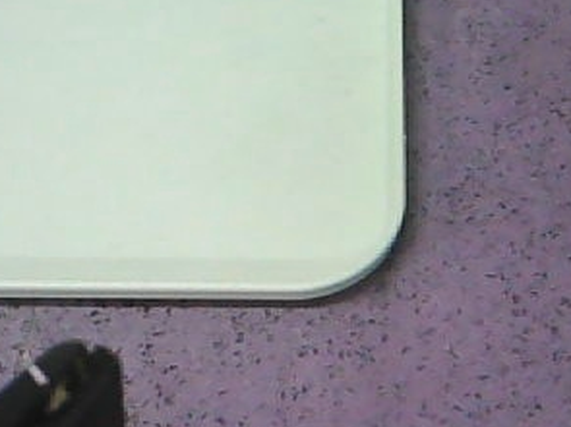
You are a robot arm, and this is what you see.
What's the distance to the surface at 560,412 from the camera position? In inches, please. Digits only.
10.7
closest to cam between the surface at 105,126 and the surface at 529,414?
surface at 529,414
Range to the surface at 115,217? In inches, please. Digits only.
12.6
